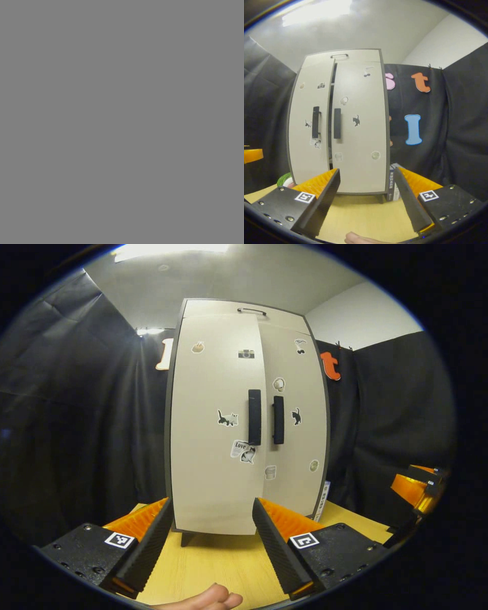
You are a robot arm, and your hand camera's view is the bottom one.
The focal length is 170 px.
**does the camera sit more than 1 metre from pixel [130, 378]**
no

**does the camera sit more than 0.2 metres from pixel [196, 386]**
yes

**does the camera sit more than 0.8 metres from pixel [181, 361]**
no

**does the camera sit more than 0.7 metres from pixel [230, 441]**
no

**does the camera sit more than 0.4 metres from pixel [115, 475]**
yes

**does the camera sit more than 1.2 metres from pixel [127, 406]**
no

